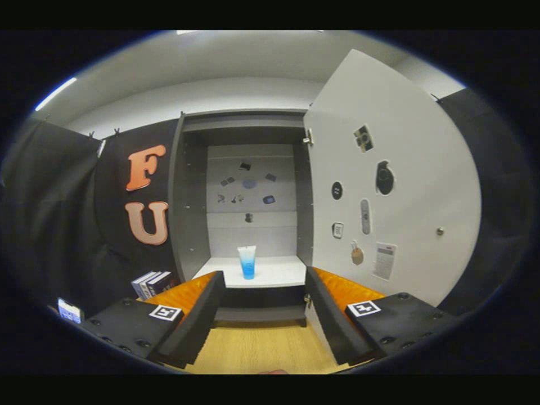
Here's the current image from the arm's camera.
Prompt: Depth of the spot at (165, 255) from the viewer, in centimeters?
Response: 75.9 cm

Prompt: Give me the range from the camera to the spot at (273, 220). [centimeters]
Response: 75.4 cm

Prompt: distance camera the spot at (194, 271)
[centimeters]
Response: 52.7 cm

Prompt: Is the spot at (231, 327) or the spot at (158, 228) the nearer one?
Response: the spot at (231, 327)

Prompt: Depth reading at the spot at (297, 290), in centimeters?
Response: 70.1 cm

